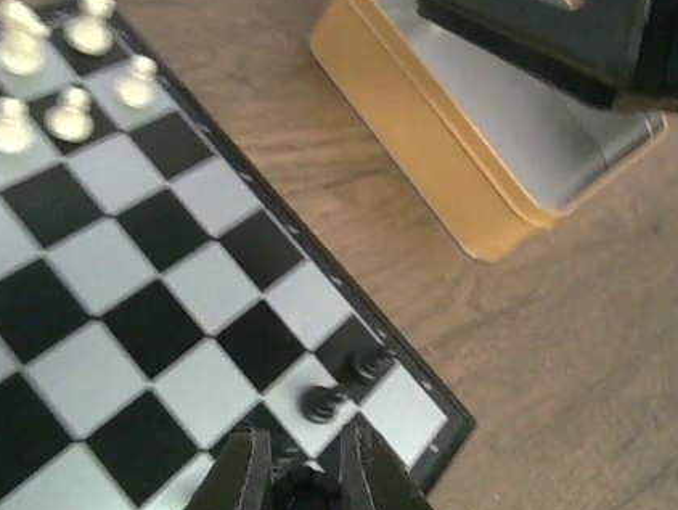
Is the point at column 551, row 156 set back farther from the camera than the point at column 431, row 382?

yes

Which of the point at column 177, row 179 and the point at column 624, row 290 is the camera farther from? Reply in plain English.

It's the point at column 624, row 290.

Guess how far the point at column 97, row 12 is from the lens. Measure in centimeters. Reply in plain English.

Close to 26.9 cm.

